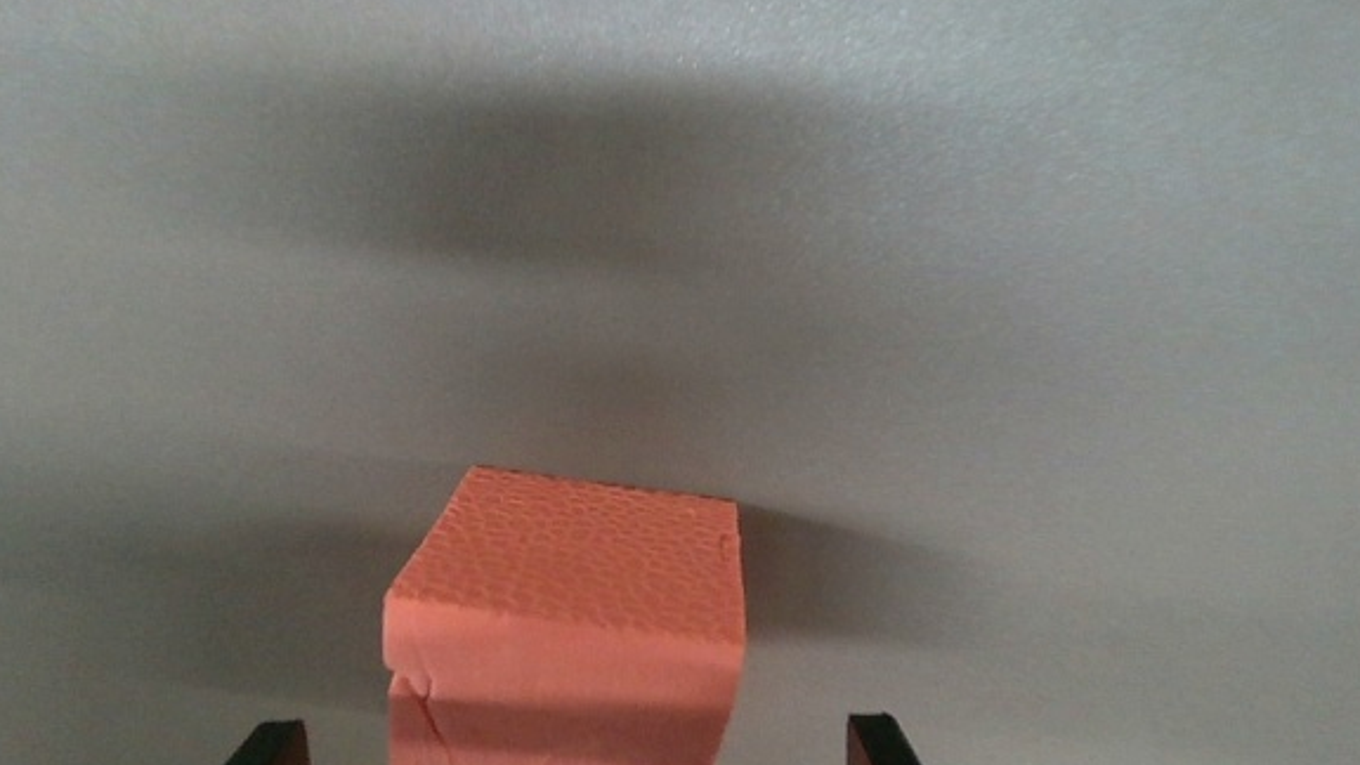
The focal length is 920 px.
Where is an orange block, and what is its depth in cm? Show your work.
Pixel: (565, 622)
Edge pixels: (396, 673), (725, 722)
Apparent size = √((725 − 396)² + (722 − 673)²) = 333 px
True size ≈ 5.3 cm
Depth = focal length × true size / apparent size = 920 × 5.3 / 333 = 14.6 cm
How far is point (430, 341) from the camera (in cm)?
18.7
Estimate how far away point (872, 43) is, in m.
0.16
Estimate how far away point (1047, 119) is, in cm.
16.4
